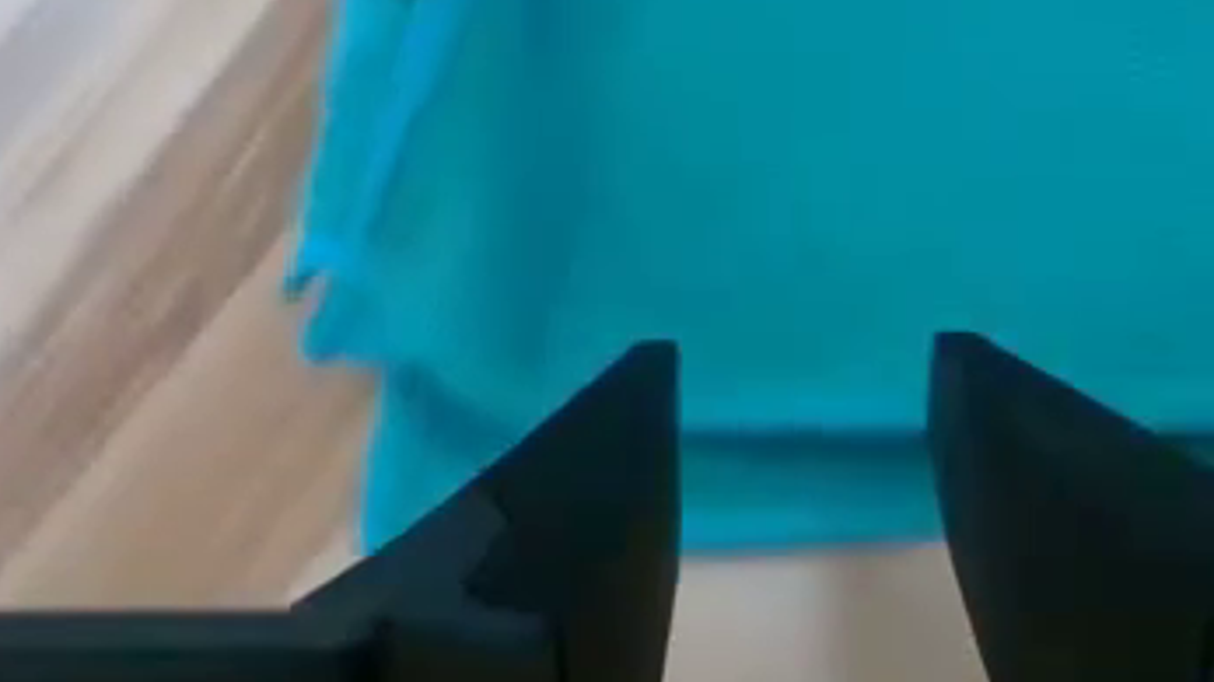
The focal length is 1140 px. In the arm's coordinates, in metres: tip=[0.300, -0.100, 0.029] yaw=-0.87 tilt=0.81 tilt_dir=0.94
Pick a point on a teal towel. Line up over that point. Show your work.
Teal towel: pixel (865, 71)
Going straight down, the gripper lands at: (849, 469)
Gap right in the image ≈ 0.006 m
Gap up in the image ≈ 0.055 m
Image right, in the arm's axes = (cos(yaw), sin(yaw)) = (cos(-0.87), sin(-0.87)) = (0.645, -0.764)
Image up, in the arm's axes = (-sin(yaw), cos(yaw)) = (0.764, 0.645)
Move = gap right × image right + gap up × image up = 0.006 × (0.645, -0.764) + 0.055 × (0.764, 0.645) = (0.046, 0.031) m
New position = tip + move = (0.300, -0.100) + (0.046, 0.031) = (0.346, -0.069) m
Distance to move = √(0.046² + 0.031²) = 0.055 m
Lined up already (within 0.02 m)? 0.055 ≥ 0.02, so no
